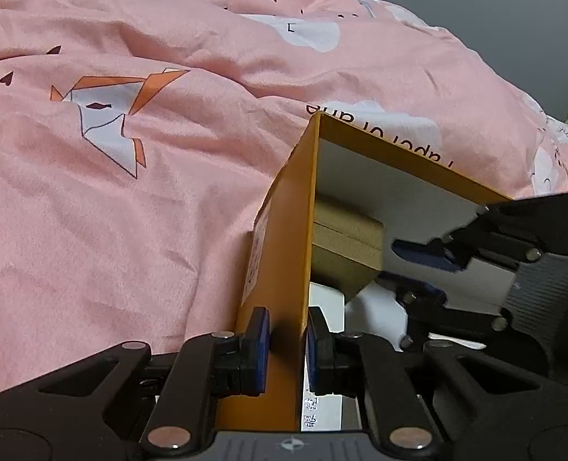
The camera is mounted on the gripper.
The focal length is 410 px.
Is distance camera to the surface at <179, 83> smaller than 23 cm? no
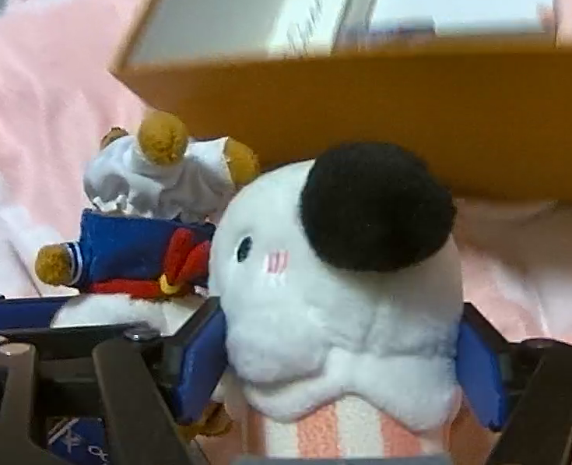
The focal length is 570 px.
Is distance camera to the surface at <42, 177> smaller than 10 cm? no
